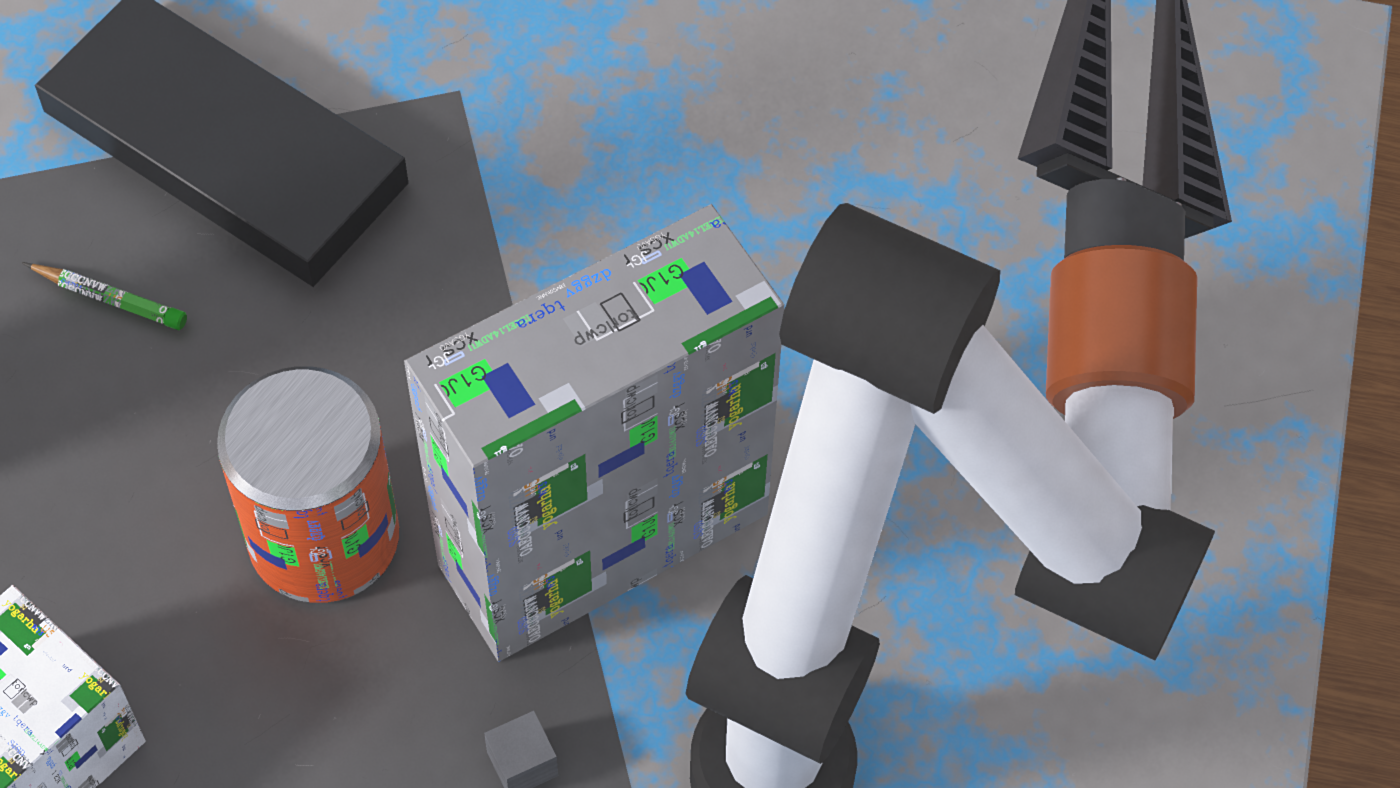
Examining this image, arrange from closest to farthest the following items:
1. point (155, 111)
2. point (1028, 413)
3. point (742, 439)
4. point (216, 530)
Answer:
point (1028, 413) < point (742, 439) < point (216, 530) < point (155, 111)

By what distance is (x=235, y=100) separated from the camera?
4.634 feet

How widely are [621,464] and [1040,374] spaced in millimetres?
279

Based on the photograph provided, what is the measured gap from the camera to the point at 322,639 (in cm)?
129.5

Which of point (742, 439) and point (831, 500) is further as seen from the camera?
point (742, 439)

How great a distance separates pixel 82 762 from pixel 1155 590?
494 mm

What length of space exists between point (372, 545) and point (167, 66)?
12.28 inches

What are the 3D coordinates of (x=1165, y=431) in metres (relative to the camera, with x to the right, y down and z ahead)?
(0.193, 0.016, 1.119)

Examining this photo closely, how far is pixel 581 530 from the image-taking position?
1.221m

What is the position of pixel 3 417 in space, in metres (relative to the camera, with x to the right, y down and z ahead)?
(-0.348, 0.012, 1.350)

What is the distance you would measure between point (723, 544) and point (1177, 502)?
0.743 ft

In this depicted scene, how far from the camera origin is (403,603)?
51.37 inches

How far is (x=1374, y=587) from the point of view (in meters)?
2.096

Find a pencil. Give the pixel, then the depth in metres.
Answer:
[113, 296], 1.374 metres

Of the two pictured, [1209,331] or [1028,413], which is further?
[1209,331]

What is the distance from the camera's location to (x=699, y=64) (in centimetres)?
146.0

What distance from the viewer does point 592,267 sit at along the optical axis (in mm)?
1157

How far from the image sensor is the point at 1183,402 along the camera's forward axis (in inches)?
44.46
